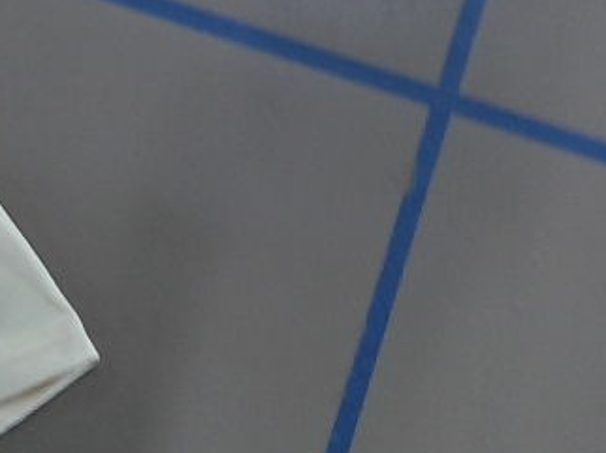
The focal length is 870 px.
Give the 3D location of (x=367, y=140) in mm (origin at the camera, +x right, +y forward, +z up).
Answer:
(29, 396, 39)

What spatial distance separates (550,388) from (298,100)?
6.71 inches

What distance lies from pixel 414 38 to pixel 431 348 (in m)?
0.141

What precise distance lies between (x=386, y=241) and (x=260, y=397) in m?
0.089

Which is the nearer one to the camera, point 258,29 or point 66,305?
point 66,305

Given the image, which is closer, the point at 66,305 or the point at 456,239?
the point at 66,305

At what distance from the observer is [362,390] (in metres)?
0.382

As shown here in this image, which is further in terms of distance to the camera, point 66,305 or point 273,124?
point 273,124

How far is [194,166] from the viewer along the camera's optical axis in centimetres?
38.6

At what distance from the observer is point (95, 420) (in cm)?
36.9

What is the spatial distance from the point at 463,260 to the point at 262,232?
91 mm

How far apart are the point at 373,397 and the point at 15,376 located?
155mm

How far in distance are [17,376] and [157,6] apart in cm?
17.5

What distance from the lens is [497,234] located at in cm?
39.6

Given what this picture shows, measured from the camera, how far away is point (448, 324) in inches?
15.32

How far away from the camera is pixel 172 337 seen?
37.6 centimetres

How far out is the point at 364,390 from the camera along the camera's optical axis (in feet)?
1.253

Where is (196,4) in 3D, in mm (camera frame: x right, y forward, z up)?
(-48, 396, 100)

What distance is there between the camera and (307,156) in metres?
0.392

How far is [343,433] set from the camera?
0.379 meters

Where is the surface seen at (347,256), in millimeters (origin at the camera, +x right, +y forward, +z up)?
(19, 388, -13)
